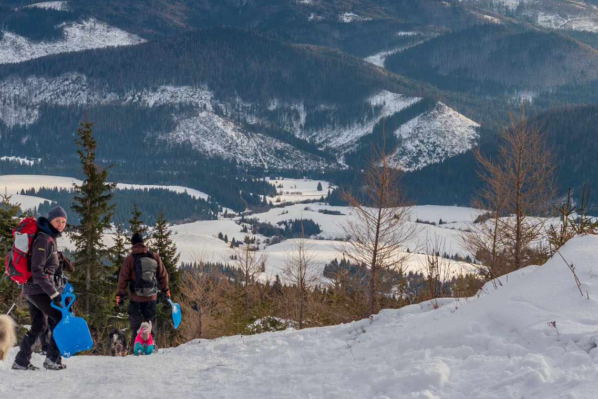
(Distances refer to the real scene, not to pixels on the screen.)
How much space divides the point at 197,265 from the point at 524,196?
812 inches

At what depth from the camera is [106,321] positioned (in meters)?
36.3

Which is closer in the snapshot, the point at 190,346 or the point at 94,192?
the point at 190,346

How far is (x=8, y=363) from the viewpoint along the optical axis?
380 inches

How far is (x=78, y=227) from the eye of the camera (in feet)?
109

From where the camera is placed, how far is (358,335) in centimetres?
1030

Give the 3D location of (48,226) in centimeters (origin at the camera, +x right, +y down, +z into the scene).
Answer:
(-375, 41, 945)

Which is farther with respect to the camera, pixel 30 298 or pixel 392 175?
pixel 392 175

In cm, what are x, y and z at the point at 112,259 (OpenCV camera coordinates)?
(-1061, 342, 3604)

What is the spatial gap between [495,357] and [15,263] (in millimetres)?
6624

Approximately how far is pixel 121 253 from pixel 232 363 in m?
29.5

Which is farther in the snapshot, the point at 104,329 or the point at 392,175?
the point at 104,329

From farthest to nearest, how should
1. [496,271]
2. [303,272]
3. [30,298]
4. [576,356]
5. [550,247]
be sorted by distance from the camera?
[303,272]
[496,271]
[550,247]
[30,298]
[576,356]

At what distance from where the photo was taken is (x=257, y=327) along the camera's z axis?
31513 millimetres

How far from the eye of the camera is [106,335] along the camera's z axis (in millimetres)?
36665

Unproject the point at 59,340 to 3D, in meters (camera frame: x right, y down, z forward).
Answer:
(-3.62, 2.13, 9.52)

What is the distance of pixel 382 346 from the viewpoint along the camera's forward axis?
927cm

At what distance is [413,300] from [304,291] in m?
16.0

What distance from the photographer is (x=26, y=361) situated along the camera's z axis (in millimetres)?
9321

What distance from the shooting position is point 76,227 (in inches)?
1277

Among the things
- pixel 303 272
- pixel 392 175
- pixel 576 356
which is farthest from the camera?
pixel 303 272

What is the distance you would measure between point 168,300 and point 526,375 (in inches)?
287

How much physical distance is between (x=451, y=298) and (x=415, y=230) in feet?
69.4
